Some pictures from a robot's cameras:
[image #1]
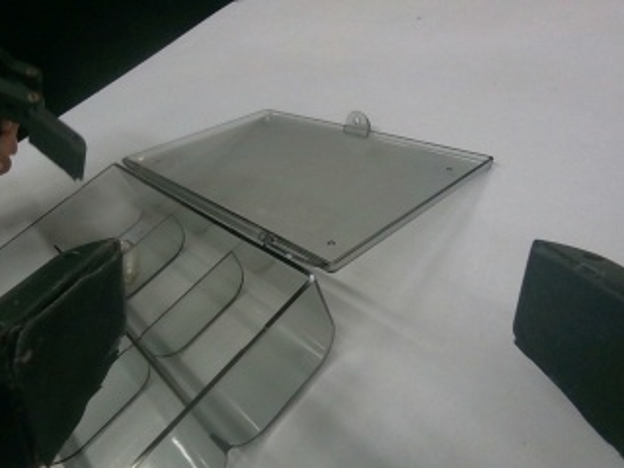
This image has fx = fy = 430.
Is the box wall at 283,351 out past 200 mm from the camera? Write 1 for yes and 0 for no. 0
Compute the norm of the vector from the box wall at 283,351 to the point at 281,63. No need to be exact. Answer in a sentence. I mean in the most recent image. Measured in 3D, the distance from the box wall at 283,351 to the point at 281,63 is 319 mm.
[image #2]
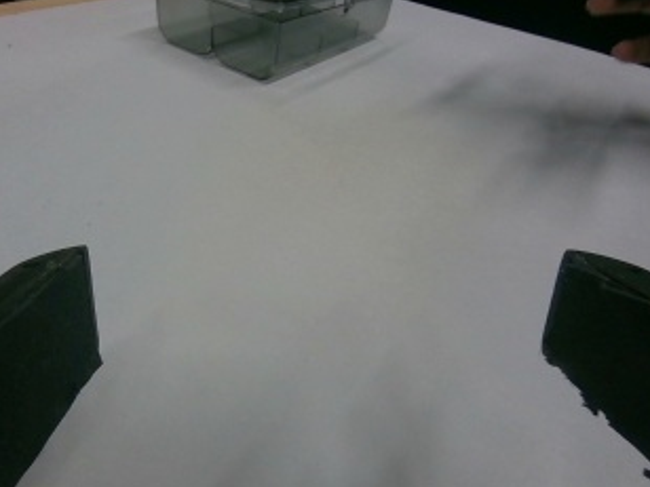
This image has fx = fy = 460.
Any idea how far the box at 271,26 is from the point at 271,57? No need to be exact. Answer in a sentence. Taking depth into account, the box at 271,26 and the point at 271,57 are 22 mm apart.
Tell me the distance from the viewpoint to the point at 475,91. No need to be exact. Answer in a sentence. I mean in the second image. The picture puts the point at 475,91 at a depth of 393 mm.
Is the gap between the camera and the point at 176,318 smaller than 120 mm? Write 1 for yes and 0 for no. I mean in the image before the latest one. 0
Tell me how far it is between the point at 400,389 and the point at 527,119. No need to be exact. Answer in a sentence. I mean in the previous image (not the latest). The direct distance between the point at 400,389 and the point at 527,119 works out to 171 mm.
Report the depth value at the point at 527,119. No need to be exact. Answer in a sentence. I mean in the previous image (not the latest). From the lens, the point at 527,119 is about 244 mm away.
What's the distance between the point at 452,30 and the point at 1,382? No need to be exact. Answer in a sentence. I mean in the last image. The distance from the point at 452,30 to the point at 1,382 is 565 mm.
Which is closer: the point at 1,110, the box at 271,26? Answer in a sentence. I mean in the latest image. For the point at 1,110 versus the box at 271,26, closer to the camera is the point at 1,110.
